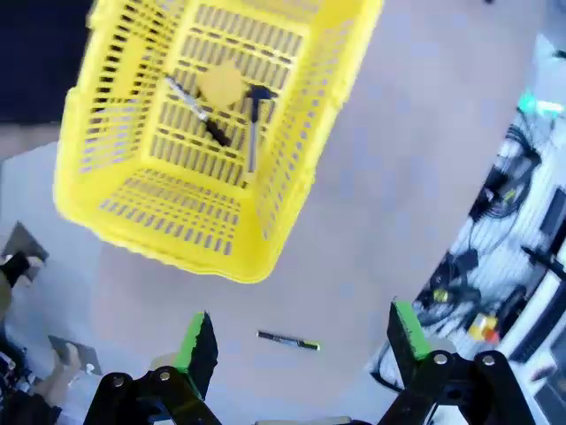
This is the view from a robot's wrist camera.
Q1. Of the two, the black marker at 288,340 and point 190,225, which one is farther back?
A1. The black marker at 288,340

Q2. Is the utility knife at 213,130 nearer to the camera than point 517,251, or the other way round?
A2. The utility knife at 213,130

Q3. Which is farther out, point 58,195 or the small yellow tape measure at 222,84?
A3. The small yellow tape measure at 222,84

Q4. Quick one: depth of point 224,345? In mm, please. Roughly is fine.
A4. About 609 mm

Q5. Taking depth into account, what's the distance between the small yellow tape measure at 222,84 and the utility knife at 213,130? In mm, please. Roughly is fine.
A5. About 69 mm

Q6. depth of point 386,243
In mm, please. Roughly is fine.
A6. About 549 mm

